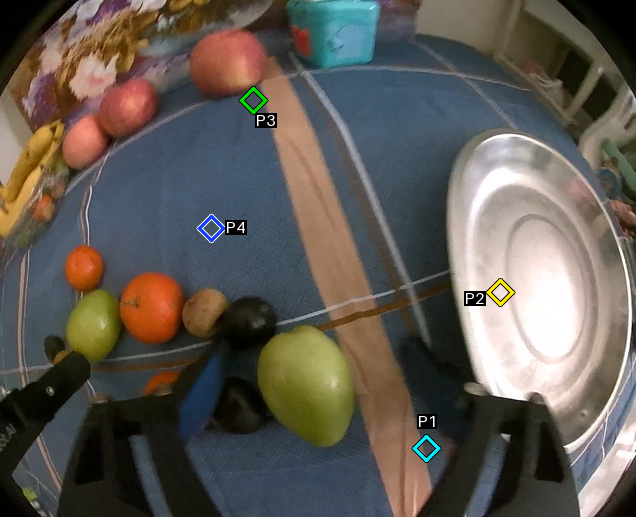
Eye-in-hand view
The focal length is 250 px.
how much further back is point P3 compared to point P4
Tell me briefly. Around 3.5 cm, I think.
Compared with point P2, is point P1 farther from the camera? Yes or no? No.
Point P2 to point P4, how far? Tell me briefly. Roughly 18.2 cm in a straight line.
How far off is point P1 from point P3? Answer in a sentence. The distance is about 28.3 cm.
